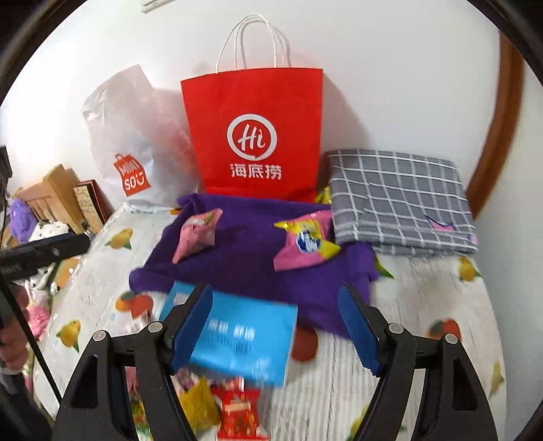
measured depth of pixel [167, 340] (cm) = 6.2
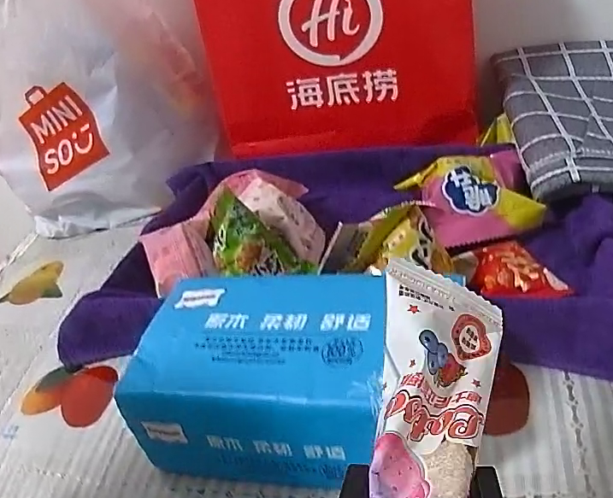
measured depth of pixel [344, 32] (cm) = 40.1
